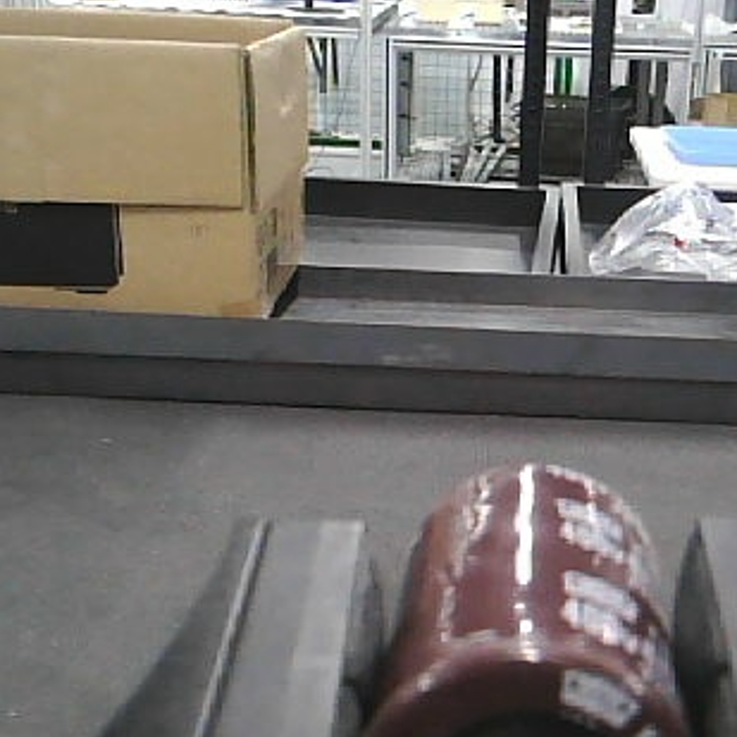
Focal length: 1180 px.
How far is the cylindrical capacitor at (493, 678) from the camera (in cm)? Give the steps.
Real span ≈ 2.4 cm
Endpoints: (382, 678), (673, 678)
Span in pixels = 673 - 382 = 291 px
Depth = focal length · real span / span in pixels = 1180 · 2.4 / 291 = 9.7 cm
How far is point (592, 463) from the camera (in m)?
0.877
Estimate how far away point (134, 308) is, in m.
0.966
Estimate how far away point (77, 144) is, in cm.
91.5
